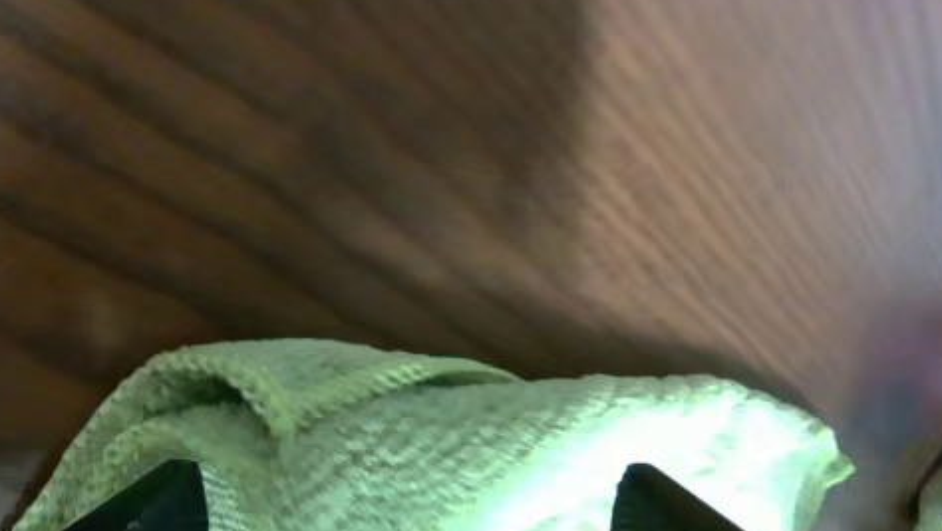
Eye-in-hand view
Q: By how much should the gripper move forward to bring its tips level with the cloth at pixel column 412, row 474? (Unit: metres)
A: about 0.008 m
